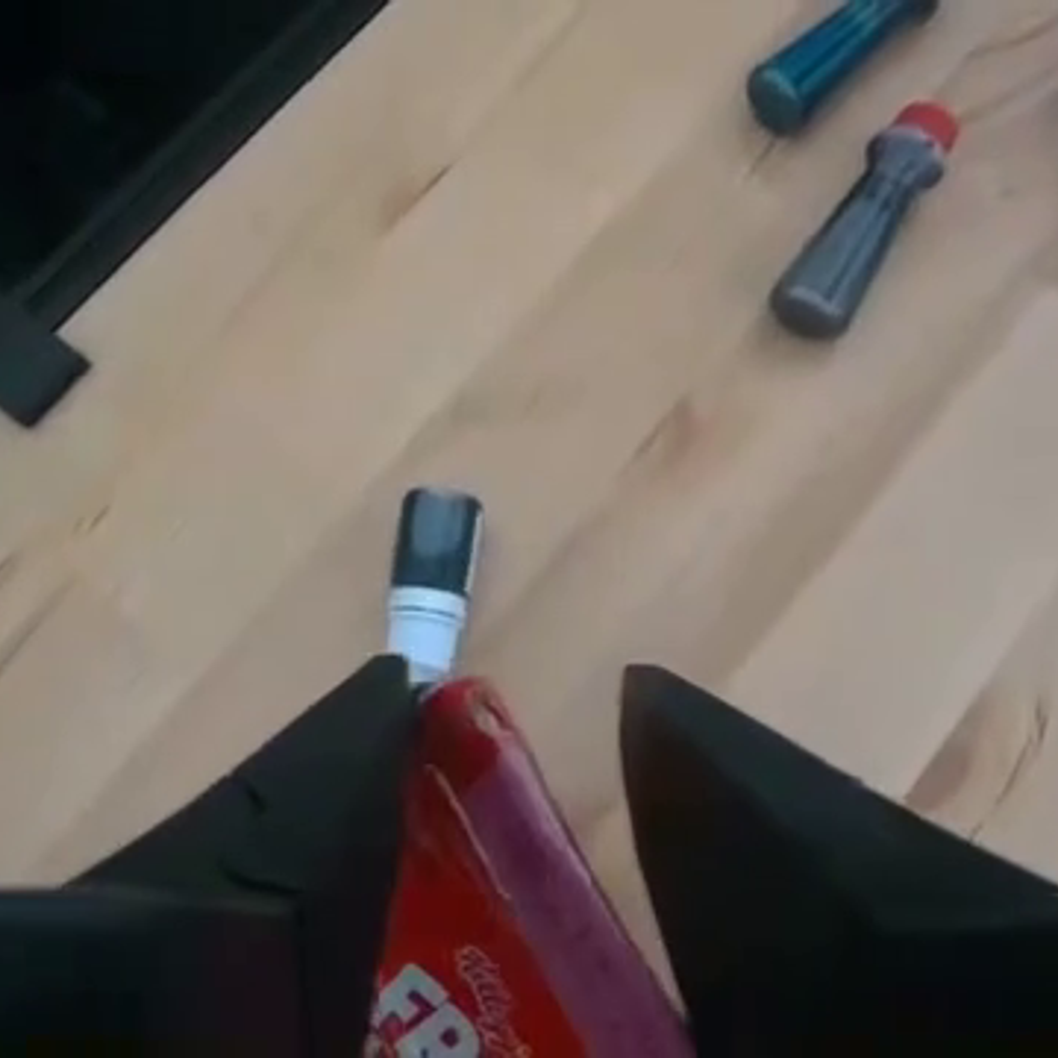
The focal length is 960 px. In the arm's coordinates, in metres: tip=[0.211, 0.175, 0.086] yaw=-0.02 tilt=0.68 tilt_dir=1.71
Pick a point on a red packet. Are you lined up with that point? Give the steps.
Red packet: pixel (486, 862)
Going straight down, the gripper lands at: (553, 768)
Error right in the image ≈ -0.005 m
Error up in the image ≈ -0.018 m
Image right, in the arm's axes = (cos(yaw), sin(yaw)) = (cos(-0.02), sin(-0.02)) = (1.000, -0.020)
Image up, in the arm's axes = (-sin(yaw), cos(yaw)) = (0.020, 1.000)
Move = error right * image right + error up * image up = -0.005 * (1.000, -0.020) + (-0.018) * (0.020, 1.000) = (-0.005, -0.018) m
Target = tip + move = (0.211, 0.175) + (-0.005, -0.018) = (0.206, 0.157) m
Distance to move = sqrt((-0.005)^2 + (-0.018)^2) = 0.019 m
Lined up (within 0.02 m)? 0.019 < 0.02, so yes
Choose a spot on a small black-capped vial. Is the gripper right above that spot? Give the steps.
Small black-capped vial: pixel (433, 568)
Going straight down, the gripper lands at: (553, 768)
Error right in the image ≈ -0.025 m
Error up in the image ≈ 0.042 m
Image right, in the arm's axes = (cos(yaw), sin(yaw)) = (cos(-0.02), sin(-0.02)) = (1.000, -0.020)
Image up, in the arm's axes = (-sin(yaw), cos(yaw)) = (0.020, 1.000)
Move = error right * image right + error up * image up = -0.025 * (1.000, -0.020) + 0.042 * (0.020, 1.000) = (-0.024, 0.043) m
Target = tip + move = (0.211, 0.175) + (-0.024, 0.043) = (0.187, 0.218) m
Distance to move = sqrt((-0.024)^2 + 0.043^2) = 0.049 m
Lined up (within 0.02 m)? 0.049 >= 0.02, so no
